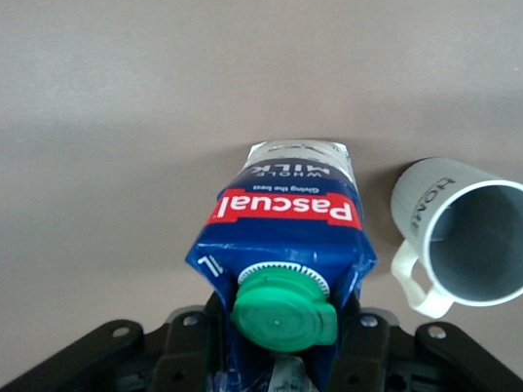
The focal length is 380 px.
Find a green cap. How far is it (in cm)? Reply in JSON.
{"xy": [282, 311], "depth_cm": 11.7}
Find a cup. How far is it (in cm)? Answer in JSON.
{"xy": [479, 230], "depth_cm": 30.5}
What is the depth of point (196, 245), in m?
0.122
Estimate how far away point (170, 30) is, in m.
0.290
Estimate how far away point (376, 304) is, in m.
0.342
